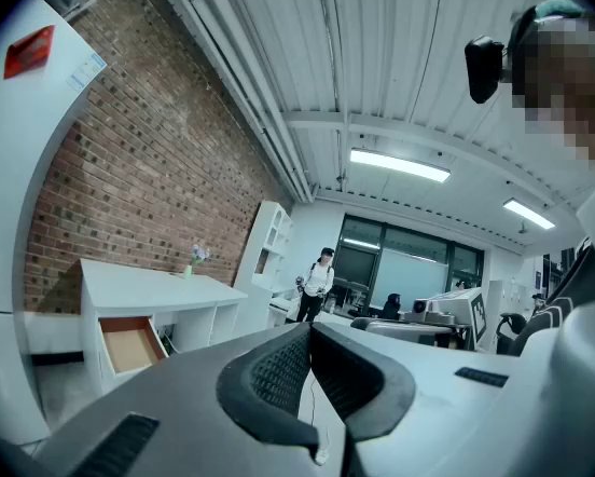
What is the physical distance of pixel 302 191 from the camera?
3366 millimetres

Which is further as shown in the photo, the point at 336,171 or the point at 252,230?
the point at 336,171

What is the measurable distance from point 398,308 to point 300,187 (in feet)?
9.447

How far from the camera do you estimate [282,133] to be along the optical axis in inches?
73.78

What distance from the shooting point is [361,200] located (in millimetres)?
3545

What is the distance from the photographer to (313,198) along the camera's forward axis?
3.593 m

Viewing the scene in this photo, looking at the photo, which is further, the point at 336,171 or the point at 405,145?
the point at 336,171

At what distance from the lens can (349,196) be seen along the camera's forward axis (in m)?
3.635

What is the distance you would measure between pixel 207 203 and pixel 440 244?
4741 mm

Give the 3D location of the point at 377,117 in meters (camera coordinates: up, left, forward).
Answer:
(1.510, -0.960, 1.608)

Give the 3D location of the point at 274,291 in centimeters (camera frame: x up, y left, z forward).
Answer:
(-71.3, 31.5, 210.8)

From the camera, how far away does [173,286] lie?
3.340 feet

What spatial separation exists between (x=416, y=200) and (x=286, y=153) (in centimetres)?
278.4

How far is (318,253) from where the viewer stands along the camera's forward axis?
3.435 meters

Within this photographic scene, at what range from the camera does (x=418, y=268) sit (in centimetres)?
312.1

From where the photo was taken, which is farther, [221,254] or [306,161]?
[306,161]

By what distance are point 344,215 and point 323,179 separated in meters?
1.005
